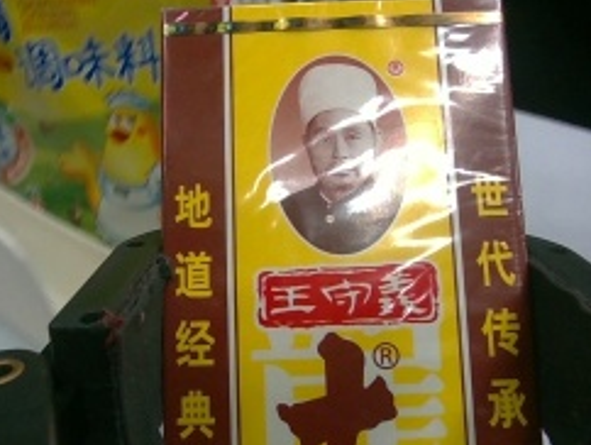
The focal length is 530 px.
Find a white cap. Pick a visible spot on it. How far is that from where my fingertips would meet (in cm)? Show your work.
Where the fingertips would meet: pixel (336, 287), depth ≈ 11.4 cm
White cap: pixel (338, 86), depth ≈ 8.0 cm
Forward = object depth - fingertip depth = 8.0 - 11.4 = -3.4 cm
Right of the fingertips ≈ -0.2 cm
Down from the fingertips ≈ -3.3 cm
Total distance = √(forward² + right² + down²) = √((-3.4)² + (-0.2)² + (-3.3)²) = 4.7 cm
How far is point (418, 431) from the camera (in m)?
0.072
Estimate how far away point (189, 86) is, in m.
0.081
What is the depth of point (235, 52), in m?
0.081
